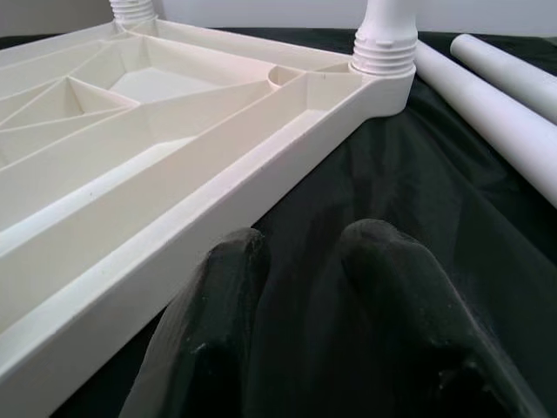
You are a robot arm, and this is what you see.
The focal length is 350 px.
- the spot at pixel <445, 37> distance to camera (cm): 35.4
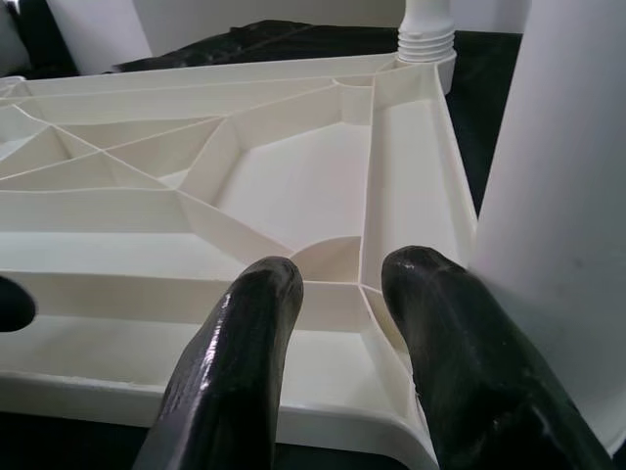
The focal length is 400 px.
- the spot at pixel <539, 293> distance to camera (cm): 7.8
